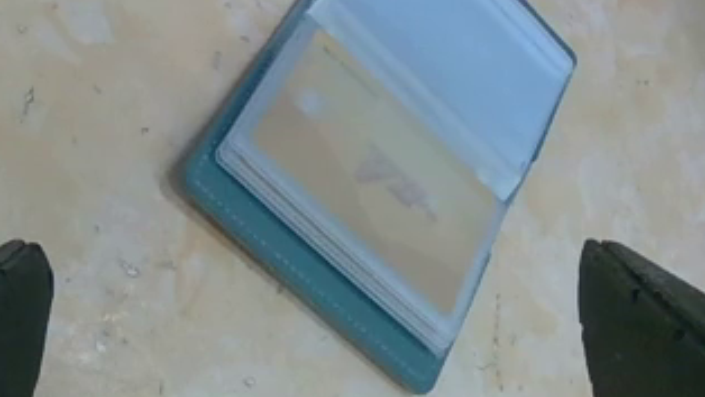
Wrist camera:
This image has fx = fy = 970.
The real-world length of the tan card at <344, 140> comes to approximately 0.085 meters.
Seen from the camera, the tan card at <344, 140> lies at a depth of 0.299 meters.
